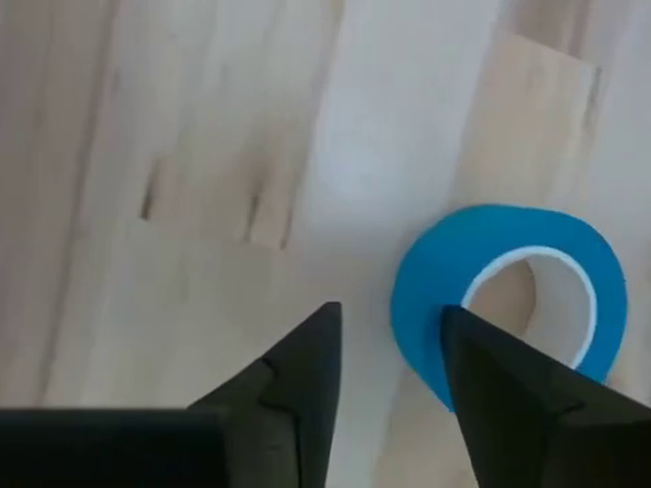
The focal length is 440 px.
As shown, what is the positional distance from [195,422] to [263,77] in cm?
10.2

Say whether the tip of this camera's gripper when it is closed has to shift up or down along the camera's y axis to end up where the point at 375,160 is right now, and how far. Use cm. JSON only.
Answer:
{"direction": "up", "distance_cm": 4.3}

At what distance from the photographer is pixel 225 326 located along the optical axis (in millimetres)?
126

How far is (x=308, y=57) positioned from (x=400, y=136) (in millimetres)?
33

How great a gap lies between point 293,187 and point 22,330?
0.079m

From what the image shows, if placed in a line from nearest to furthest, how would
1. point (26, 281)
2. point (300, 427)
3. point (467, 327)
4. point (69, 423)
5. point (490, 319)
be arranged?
point (69, 423)
point (300, 427)
point (467, 327)
point (26, 281)
point (490, 319)

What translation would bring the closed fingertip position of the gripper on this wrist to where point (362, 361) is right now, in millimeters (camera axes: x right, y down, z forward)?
(-6, 17, 26)

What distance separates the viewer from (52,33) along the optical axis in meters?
0.110

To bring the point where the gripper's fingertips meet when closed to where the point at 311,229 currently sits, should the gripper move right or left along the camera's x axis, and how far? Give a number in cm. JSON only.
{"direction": "left", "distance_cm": 2.1}

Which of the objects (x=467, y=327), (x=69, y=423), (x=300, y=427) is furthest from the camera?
(x=467, y=327)

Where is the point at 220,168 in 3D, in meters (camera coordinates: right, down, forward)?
(-0.028, -0.020, 0.120)

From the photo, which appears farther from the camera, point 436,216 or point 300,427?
point 436,216

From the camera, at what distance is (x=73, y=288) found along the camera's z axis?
118 mm

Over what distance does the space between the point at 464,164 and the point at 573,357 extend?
64mm

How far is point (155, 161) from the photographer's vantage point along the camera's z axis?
0.386 feet

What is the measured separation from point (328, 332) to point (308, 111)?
0.064 m

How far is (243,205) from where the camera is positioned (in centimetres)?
12.3

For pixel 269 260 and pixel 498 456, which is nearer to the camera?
pixel 498 456

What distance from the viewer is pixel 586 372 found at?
12.1 cm

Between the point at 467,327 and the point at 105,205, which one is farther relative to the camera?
the point at 105,205

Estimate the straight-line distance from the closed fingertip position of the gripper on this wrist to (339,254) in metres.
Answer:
0.029

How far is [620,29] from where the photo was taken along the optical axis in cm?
13.3

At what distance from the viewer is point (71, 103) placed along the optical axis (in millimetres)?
113

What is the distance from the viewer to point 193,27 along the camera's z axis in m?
0.115

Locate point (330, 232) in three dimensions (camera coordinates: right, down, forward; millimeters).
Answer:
(2, -3, 127)

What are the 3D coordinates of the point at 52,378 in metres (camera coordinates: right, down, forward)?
(-0.072, 0.036, 0.120)

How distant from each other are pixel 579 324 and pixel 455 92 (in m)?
0.076
